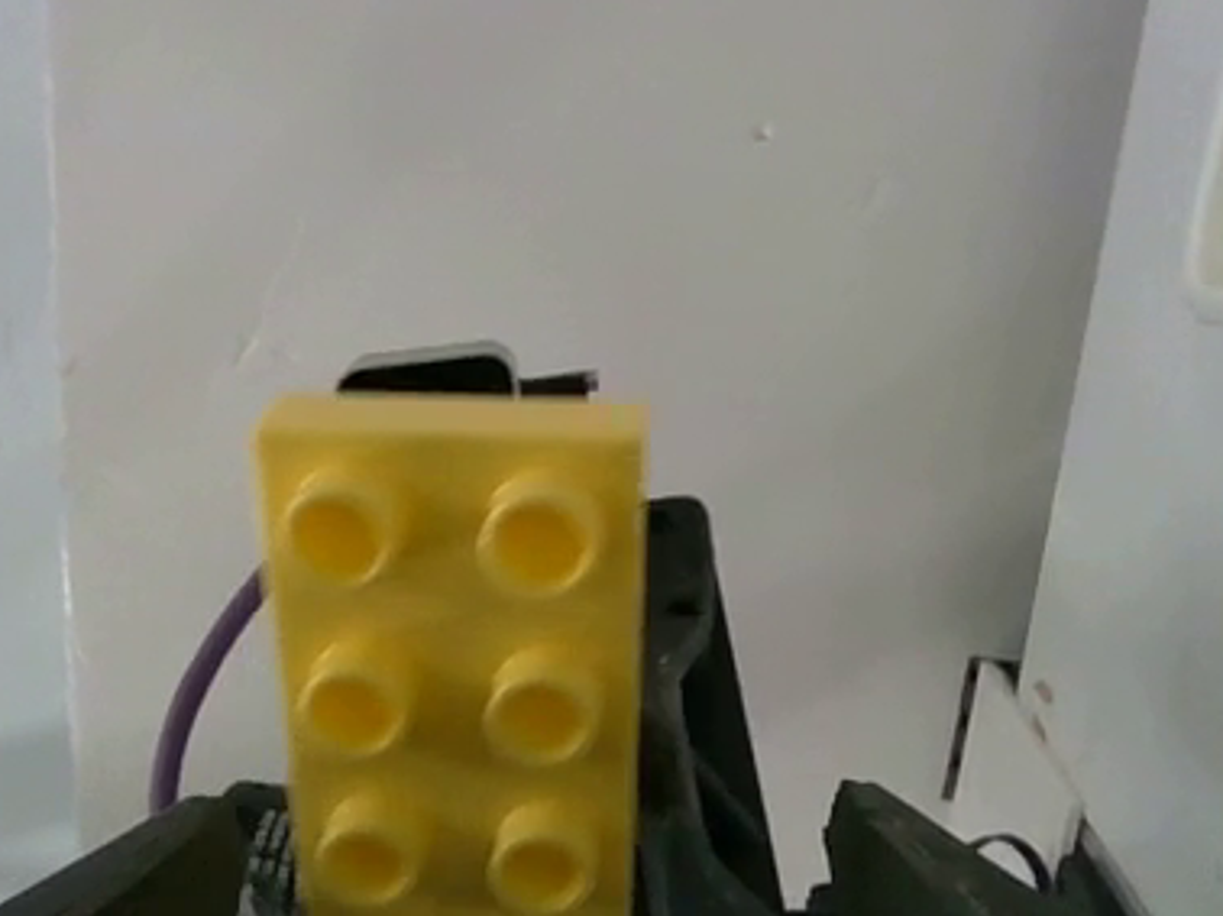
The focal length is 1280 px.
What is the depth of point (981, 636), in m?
0.73
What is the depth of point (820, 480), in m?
0.71
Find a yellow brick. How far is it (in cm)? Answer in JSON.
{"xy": [454, 542], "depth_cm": 11.0}
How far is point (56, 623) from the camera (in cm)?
80.9
